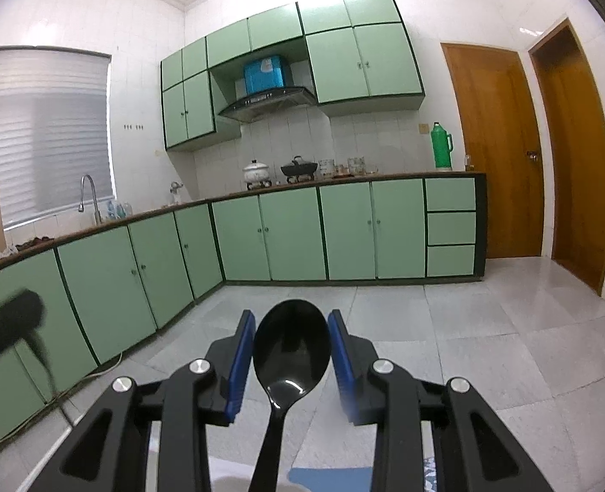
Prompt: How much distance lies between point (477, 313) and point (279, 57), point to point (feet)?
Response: I get 7.9 ft.

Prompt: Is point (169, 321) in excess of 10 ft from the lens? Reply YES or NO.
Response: NO

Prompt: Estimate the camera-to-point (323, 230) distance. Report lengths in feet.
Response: It's 6.0 ft away.

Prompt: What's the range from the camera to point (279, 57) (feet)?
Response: The camera is 5.9 ft from point (279, 57).

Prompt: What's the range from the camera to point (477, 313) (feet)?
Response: I'd say 4.0 ft.

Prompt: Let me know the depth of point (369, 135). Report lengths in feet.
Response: 6.7 ft from the camera.

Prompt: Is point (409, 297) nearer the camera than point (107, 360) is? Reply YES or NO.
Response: NO

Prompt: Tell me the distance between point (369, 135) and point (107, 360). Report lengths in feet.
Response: Looks like 8.2 ft.

